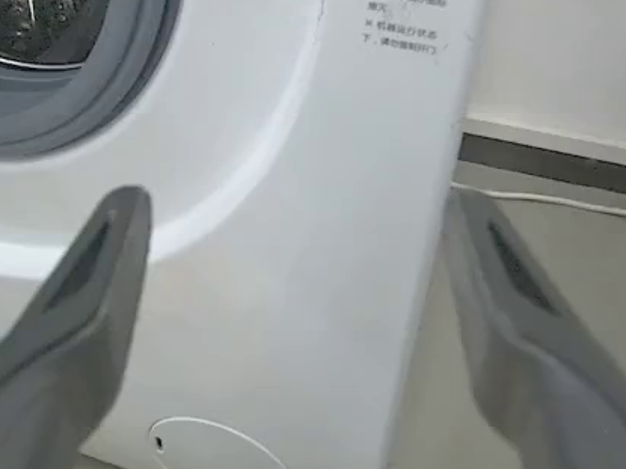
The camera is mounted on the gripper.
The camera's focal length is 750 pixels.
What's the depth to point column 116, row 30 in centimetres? 34.0 centimetres
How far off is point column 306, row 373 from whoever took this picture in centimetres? 44.3 centimetres
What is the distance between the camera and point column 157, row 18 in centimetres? 33.2 centimetres
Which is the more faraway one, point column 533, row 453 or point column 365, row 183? point column 365, row 183
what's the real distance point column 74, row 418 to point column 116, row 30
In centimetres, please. 29.1 centimetres
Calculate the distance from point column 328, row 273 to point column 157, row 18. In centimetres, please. 15.1 centimetres
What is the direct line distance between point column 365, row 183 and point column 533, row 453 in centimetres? 25.7 centimetres
